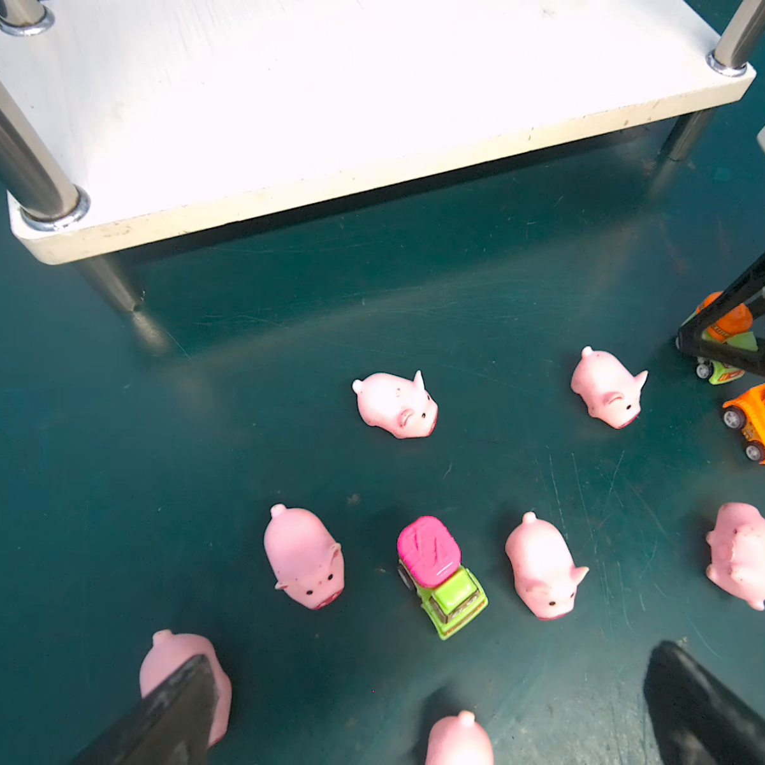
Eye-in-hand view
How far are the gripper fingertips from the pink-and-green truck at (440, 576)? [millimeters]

It measures 106 millimeters.

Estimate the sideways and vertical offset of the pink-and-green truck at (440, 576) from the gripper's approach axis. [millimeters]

Move the gripper 8 millimeters right and 61 millimeters down.

